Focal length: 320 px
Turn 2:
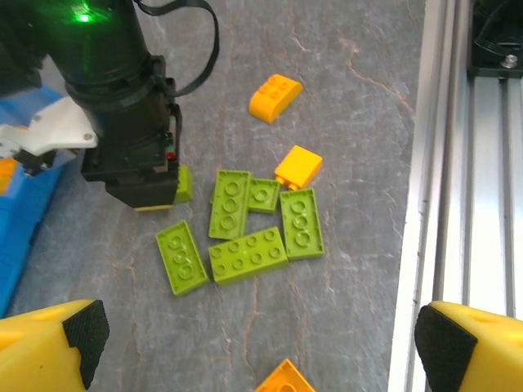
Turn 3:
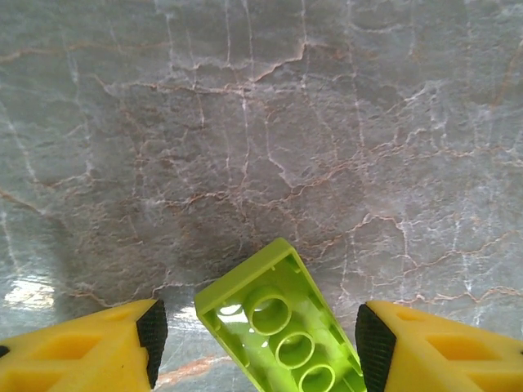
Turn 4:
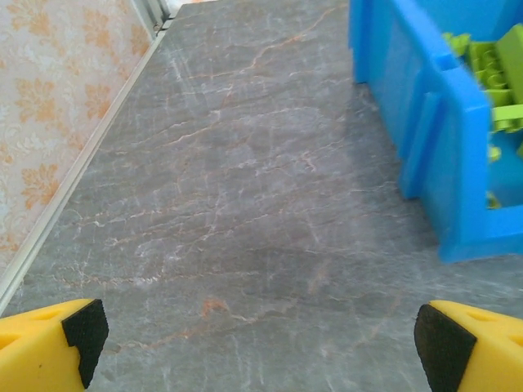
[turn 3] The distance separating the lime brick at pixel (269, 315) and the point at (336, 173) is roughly 5 cm.
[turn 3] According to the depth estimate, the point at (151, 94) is 8 cm from the camera.
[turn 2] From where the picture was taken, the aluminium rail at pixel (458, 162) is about 30 cm away.
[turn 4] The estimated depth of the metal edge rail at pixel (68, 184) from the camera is 32 cm.
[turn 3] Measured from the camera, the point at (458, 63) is 11 cm away.
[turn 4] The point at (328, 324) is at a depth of 20 cm.
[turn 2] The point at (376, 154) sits 32 cm from the camera.
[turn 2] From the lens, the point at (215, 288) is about 28 cm away.
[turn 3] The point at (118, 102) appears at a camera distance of 8 cm.
